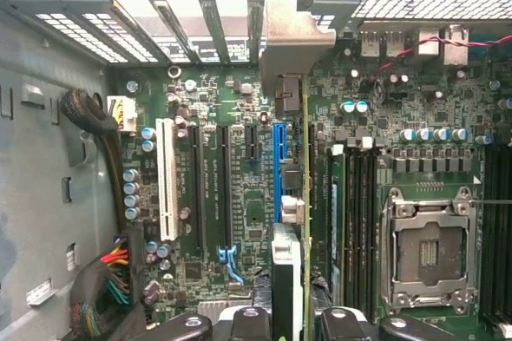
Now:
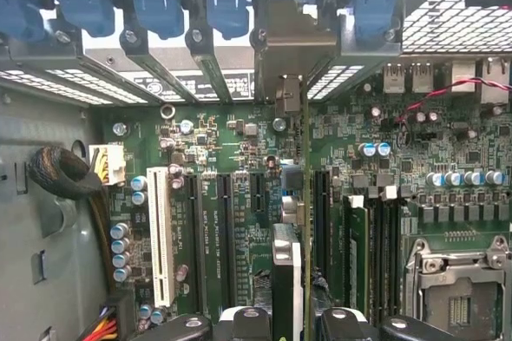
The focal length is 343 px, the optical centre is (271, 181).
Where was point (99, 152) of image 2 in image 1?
[115, 102]
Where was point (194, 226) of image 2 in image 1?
[196, 171]
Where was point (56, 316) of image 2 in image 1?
[79, 235]
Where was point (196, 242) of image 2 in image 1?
[197, 186]
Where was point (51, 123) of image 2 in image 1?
[77, 73]
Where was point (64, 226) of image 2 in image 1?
[86, 160]
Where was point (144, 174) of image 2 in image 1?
[153, 126]
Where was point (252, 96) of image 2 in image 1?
[247, 59]
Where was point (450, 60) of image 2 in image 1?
[418, 27]
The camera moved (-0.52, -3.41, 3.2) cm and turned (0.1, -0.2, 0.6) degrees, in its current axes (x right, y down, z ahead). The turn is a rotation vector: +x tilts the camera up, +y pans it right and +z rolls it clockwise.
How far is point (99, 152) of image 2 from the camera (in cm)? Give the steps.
Same point in image 1: (115, 102)
Lens distortion: small
Corrected for the turn = (115, 102) rotated by (-0.1, 0.2, -0.6) degrees = (116, 104)
Disparity in y = 104 − 152 = -48 px
Pixels from centre = 104 − 181 = -77 px
Depth = (focal length × move down − pixels from centre × move ahead) ÷ disparity = (343 × (-3.41) − (-77) × 3.2) ÷ (-48) = (-1169.63 − (-246.4)) ÷ (-48) = -923.23 ÷ (-48) = 19.2 cm
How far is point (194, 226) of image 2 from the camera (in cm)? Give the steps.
Same point in image 1: (196, 171)
Lens distortion: small
Corrected for the turn = (196, 171) rotated by (-0.1, 0.2, -0.6) degrees = (197, 172)
Disparity in y = 172 − 226 = -54 px
Pixels from centre = 172 − 181 = -9 px
Depth = (focal length × move down − pixels from centre × move ahead) ÷ disparity = (343 × (-3.41) − (-9) × 3.2) ÷ (-54) = (-1169.63 − (-28.8)) ÷ (-54) = -1140.83 ÷ (-54) = 21.1 cm
